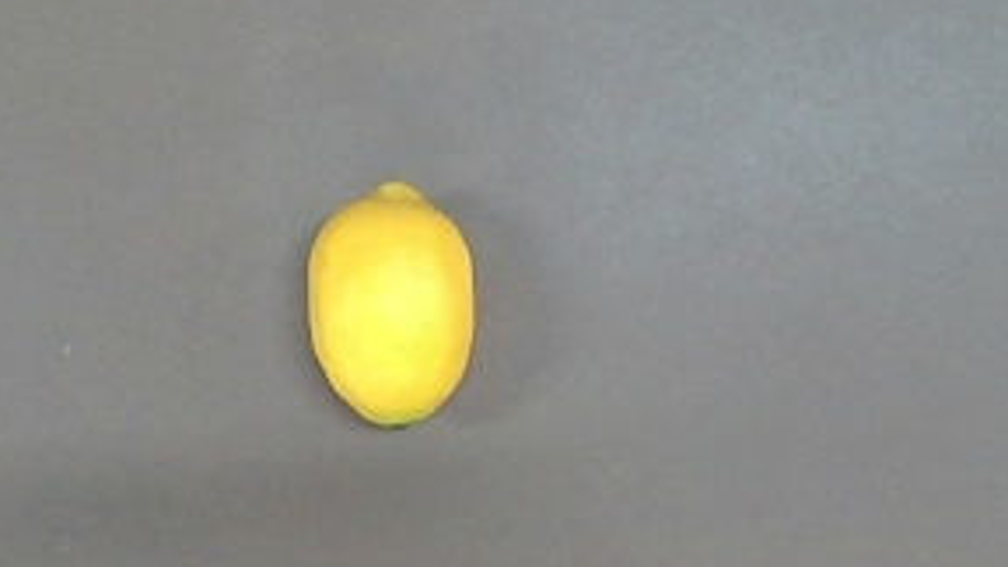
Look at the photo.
In the real world, how wide is the lemon located at <390, 260> (m)?
Answer: 0.060
Range to the lemon located at <390, 260> (m)?
Answer: 0.490
Tell me the actual length of the lemon located at <390, 260>. (in m)
Answer: 0.091
